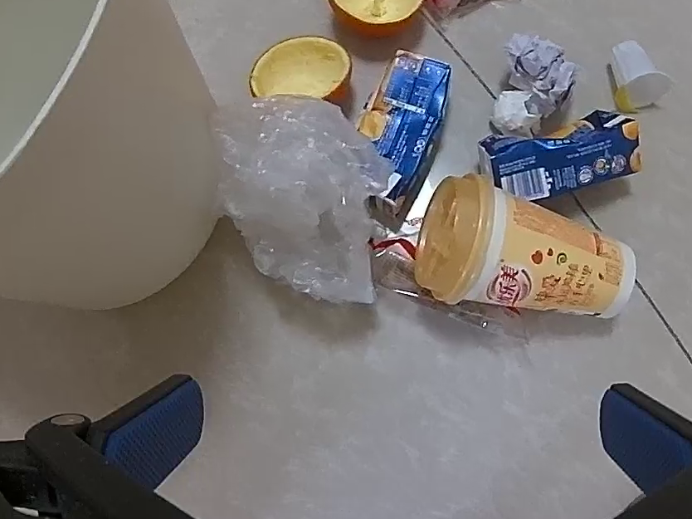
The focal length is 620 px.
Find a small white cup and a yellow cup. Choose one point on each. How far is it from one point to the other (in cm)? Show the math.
Small white cup: pixel (639, 83), depth ~ 43.5 cm
Yellow cup: pixel (496, 247), depth ~ 34.7 cm
Gap across the image ~ 17.6 cm
Depth gap = 43.5 - 34.7 = 8.8 cm
Straight-line distance = sqrt(gap across the image**2 + depth gap**2) = sqrt(17.6**2 + 8.8**2) = 19.7 cm
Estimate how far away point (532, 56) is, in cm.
42.2
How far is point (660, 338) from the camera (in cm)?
42.1
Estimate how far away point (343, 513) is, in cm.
38.9
